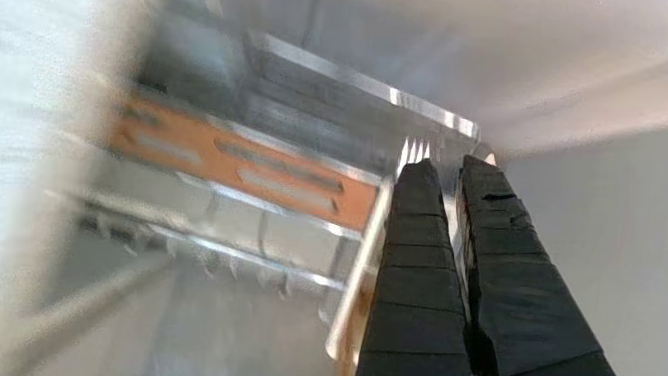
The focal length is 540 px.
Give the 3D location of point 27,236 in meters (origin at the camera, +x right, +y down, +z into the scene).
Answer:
(-0.100, 0.016, 0.191)

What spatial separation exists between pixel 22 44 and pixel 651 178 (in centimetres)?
40.6

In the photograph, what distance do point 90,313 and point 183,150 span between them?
0.516 ft

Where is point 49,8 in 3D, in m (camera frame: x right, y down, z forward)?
(-0.091, -0.058, 0.189)

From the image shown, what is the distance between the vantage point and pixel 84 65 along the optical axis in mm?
190

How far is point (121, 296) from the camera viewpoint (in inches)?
22.28

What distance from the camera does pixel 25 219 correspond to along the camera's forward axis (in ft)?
0.614

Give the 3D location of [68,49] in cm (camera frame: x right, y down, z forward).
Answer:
(-8.6, -4.5, 18.9)

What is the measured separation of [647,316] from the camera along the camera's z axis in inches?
13.59

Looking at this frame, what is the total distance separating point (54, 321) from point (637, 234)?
43.0 centimetres

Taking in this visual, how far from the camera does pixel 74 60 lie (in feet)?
0.620

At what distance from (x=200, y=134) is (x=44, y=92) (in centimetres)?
29.5

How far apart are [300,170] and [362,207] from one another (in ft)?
0.209

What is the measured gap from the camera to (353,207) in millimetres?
481

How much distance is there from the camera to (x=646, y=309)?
348mm

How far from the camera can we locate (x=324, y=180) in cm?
48.2

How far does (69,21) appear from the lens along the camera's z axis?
0.621 feet
